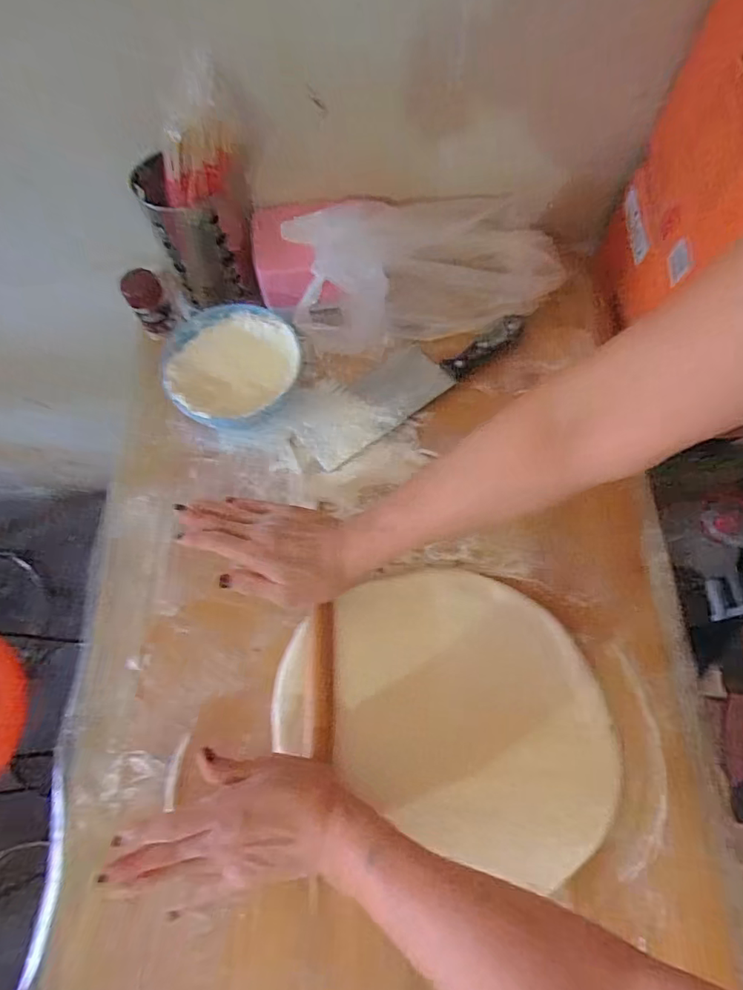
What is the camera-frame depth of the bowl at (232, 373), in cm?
58.1
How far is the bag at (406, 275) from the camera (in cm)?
60.9
